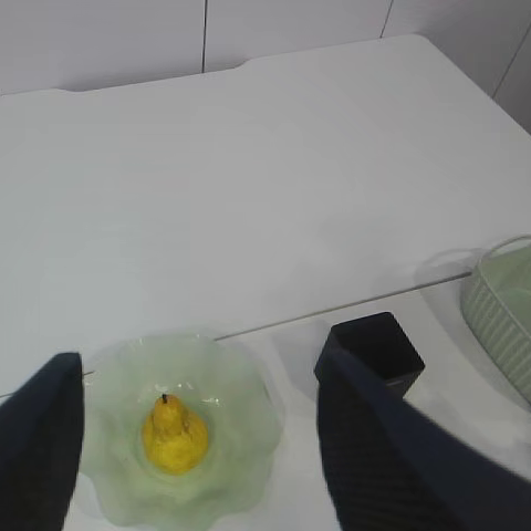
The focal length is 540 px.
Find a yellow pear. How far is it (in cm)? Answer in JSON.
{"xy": [174, 434], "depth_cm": 55.5}
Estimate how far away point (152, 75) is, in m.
1.08
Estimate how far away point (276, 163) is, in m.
0.92
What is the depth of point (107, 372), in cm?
62.2
